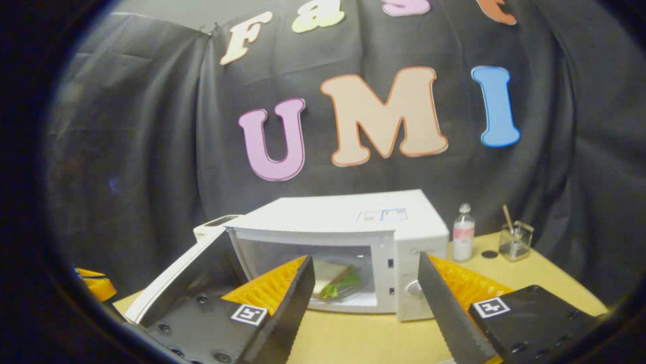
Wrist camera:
| range to the small bottle | 43.7 centimeters |
| depth to point column 201, row 127 | 78.9 centimeters |
| the microwave seen at column 360, row 217 observed depth | 36.5 centimeters |
